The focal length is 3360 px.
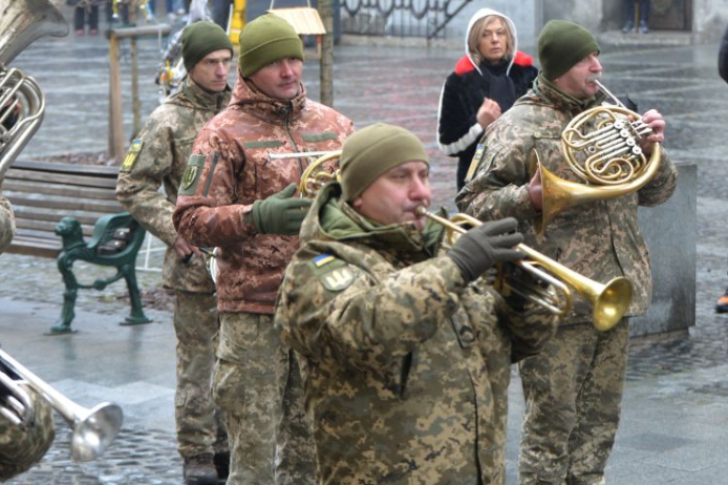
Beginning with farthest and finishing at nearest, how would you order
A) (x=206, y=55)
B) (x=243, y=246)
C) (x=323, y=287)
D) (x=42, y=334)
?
(x=42, y=334), (x=206, y=55), (x=243, y=246), (x=323, y=287)

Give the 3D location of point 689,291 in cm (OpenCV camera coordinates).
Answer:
(169, 25, 1744)

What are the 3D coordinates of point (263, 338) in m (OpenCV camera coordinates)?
(-0.34, 0.32, 11.24)

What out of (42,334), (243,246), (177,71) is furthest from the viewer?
(177,71)

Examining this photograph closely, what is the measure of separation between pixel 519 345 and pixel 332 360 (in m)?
0.61

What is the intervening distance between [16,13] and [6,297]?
598 centimetres

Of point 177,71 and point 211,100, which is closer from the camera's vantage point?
point 211,100

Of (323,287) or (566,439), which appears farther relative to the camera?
(566,439)

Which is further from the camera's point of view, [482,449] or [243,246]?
[243,246]

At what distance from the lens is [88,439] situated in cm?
676

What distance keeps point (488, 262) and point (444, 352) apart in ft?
1.32

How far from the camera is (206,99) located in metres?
13.7

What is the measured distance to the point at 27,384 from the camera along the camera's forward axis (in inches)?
270

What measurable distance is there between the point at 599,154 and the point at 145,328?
7.51 m

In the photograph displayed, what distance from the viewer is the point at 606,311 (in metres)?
8.21

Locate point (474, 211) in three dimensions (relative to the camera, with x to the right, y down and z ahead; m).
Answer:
(0.39, -0.11, 11.77)

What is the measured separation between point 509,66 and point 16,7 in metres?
2.50

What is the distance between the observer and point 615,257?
11.8 metres

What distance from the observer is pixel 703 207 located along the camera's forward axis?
23.3 metres

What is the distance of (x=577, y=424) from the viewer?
12067 millimetres

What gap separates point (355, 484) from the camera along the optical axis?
321 inches

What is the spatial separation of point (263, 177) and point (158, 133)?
8.12ft

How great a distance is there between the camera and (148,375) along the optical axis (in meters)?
16.7
